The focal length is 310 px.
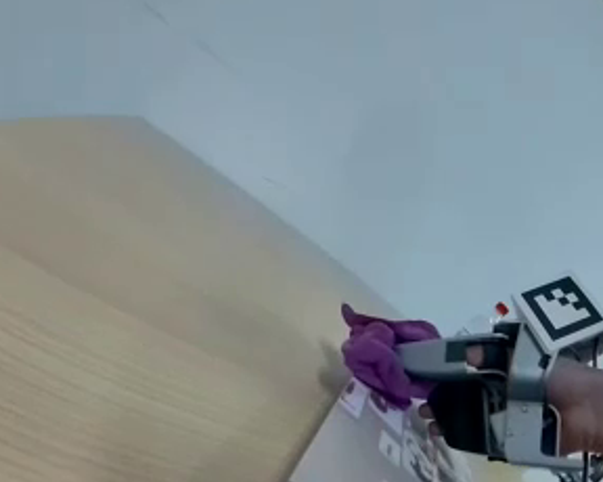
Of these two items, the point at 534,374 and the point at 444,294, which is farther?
the point at 444,294

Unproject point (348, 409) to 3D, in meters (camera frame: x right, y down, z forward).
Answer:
(0.031, 0.117, 0.196)

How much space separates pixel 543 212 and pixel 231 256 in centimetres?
120.9

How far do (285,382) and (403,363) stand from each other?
10.3 centimetres

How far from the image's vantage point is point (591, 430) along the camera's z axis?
0.487ft

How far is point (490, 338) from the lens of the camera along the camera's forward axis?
22.1 cm

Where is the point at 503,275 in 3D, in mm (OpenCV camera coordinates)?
(813, 103, 1122)

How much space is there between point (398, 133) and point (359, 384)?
0.830 metres

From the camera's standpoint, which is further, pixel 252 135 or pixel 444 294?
pixel 444 294

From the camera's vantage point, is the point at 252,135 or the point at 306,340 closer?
the point at 306,340

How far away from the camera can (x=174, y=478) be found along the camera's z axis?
0.116 m

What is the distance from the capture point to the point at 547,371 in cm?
17.2

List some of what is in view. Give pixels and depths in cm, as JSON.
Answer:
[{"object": "cloth", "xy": [388, 357], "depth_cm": 24.2}]

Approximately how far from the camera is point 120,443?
11.7 centimetres

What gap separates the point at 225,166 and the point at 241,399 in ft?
2.502

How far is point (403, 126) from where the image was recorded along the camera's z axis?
90.1cm

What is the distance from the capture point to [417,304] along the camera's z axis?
1.107m

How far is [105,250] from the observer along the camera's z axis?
243 millimetres
